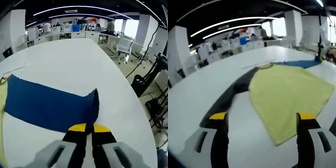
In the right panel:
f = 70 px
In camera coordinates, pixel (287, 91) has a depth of 0.27 metres.
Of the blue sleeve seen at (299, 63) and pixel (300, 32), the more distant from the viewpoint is pixel (300, 32).
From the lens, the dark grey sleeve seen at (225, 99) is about 0.29 metres away.
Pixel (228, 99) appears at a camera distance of 0.29 metres.
